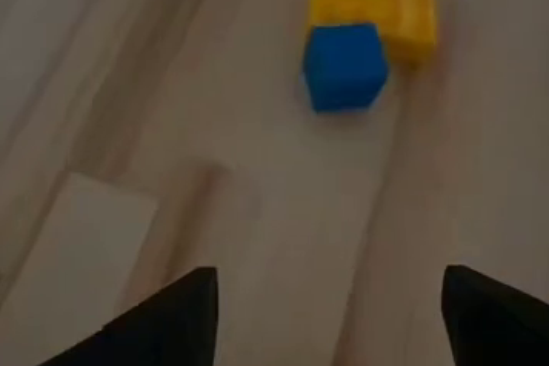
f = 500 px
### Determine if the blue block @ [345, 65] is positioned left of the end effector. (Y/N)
N

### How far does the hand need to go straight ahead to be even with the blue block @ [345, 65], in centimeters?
The fingertips would come level with the blue block @ [345, 65] after a forward move of 13.2 centimeters.

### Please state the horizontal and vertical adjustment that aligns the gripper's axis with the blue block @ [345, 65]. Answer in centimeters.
The sideways and vertical offset from the gripper's axis to the blue block @ [345, 65] is 1.4 centimeters right and 3.9 centimeters up.

